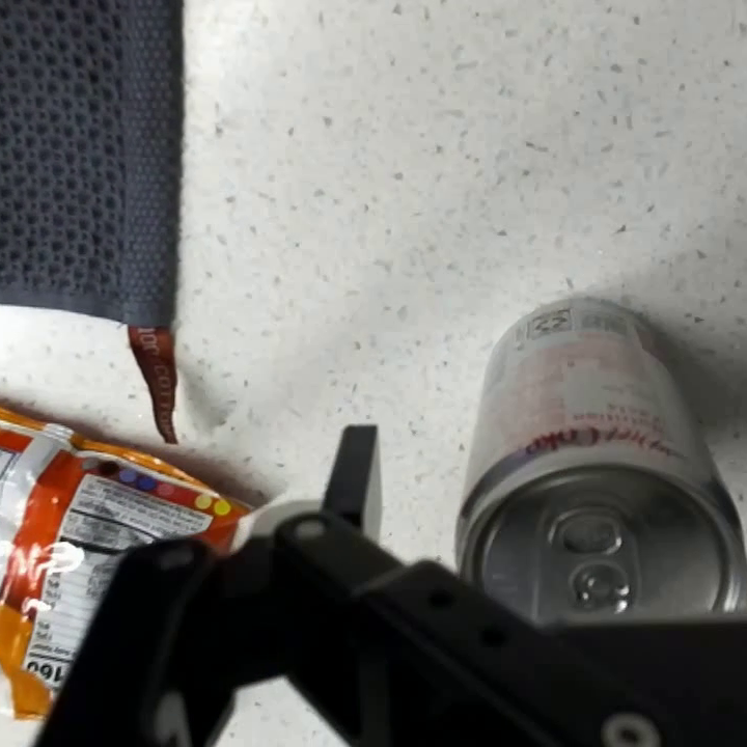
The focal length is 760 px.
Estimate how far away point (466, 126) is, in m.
0.208
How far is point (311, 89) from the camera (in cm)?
21.0
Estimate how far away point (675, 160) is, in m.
0.205
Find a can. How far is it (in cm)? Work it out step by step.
Pixel: (590, 415)
Edges: (467, 466), (708, 451)
Span in pixels = sqrt((708 - 467)**2 + (466 - 451)**2) = 241 px
True span ~ 4.7 cm
Distance = focal length * true span / span in pixels = 760 * 4.7 / 241 = 14.8 cm
